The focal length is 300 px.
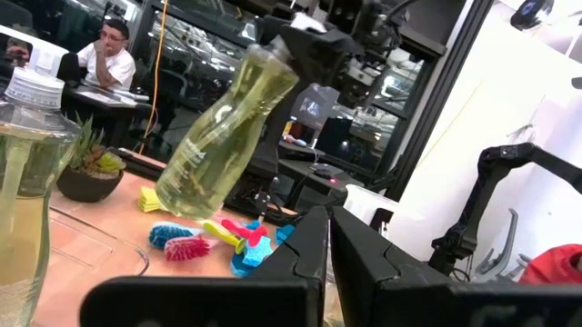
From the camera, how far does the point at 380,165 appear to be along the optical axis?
3256 millimetres

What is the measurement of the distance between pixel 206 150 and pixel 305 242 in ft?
0.582

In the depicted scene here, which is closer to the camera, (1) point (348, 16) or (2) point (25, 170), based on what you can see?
(2) point (25, 170)

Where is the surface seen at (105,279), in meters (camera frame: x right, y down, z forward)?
(-0.235, 0.140, 0.364)

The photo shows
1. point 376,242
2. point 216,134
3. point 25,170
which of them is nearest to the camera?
point 376,242

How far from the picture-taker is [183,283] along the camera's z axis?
0.036m

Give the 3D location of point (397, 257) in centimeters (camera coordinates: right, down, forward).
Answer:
(2.4, 2.1, 6.8)

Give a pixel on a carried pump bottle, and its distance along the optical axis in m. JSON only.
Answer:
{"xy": [218, 136], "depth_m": 0.235}

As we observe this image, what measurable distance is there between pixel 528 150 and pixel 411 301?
0.831 meters

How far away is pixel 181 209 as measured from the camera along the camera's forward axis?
23.5 centimetres

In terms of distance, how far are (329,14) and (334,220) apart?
0.342 metres

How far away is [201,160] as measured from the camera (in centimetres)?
23.4

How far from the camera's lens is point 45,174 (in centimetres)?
19.0

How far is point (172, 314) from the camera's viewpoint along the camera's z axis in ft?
0.123

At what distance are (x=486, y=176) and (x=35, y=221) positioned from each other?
2.917 ft

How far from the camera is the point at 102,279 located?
0.364 metres

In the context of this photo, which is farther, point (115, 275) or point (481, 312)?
point (115, 275)

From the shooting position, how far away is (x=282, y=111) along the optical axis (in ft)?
2.295
